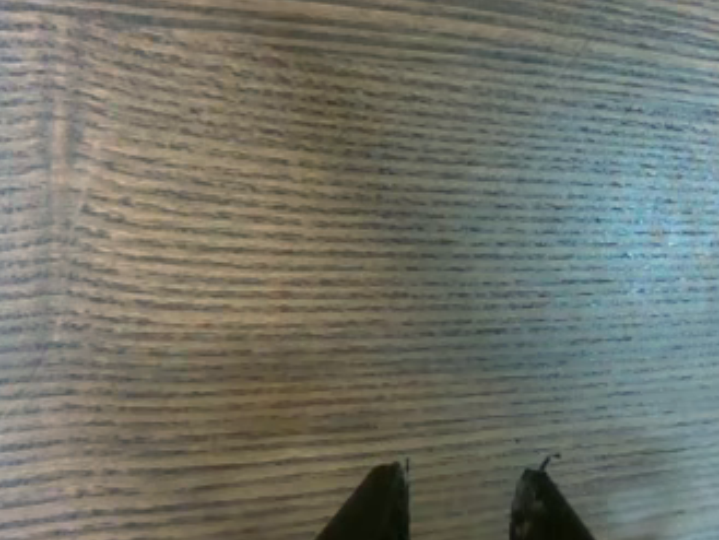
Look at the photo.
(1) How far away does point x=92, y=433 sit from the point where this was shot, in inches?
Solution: 4.2 in
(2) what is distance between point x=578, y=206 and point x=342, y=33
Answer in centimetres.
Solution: 5.1 cm
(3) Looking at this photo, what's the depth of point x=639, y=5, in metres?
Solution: 0.116 m
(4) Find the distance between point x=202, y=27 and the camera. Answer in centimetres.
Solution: 9.8 cm
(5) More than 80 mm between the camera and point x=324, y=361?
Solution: yes
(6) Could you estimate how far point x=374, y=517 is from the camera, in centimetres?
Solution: 7.9 cm
